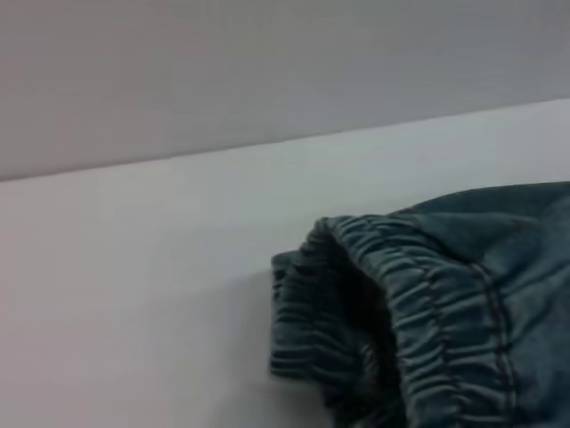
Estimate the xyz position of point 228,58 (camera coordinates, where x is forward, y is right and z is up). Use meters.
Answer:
(0.355, -0.033, 0.103)

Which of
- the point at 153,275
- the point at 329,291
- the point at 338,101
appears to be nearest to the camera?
the point at 329,291

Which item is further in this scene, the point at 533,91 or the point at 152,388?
the point at 533,91

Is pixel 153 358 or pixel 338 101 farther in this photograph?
pixel 338 101

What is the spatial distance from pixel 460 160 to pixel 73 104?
0.274 m

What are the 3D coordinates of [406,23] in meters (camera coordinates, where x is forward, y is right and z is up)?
(0.364, 0.085, 0.128)

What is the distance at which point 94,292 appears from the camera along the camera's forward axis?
329 mm

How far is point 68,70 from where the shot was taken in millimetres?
340

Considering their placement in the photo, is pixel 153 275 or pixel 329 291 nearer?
pixel 329 291

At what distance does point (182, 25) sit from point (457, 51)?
19.5 centimetres

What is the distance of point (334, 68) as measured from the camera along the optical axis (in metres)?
0.378

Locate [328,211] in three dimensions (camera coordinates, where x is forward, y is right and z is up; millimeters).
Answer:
(371, 34, 3)

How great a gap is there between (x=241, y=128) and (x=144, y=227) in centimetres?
10.3

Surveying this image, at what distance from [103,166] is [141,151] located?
3.1cm

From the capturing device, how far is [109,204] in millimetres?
380

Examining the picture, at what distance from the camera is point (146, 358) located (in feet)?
0.981

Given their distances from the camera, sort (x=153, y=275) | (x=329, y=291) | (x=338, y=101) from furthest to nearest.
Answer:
1. (x=338, y=101)
2. (x=153, y=275)
3. (x=329, y=291)

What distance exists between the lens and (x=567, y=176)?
38.9 centimetres

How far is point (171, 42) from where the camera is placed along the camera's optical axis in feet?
1.112

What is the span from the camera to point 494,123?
43.1 centimetres

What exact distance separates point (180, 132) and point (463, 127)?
0.721 ft

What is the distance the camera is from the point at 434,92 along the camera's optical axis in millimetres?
415
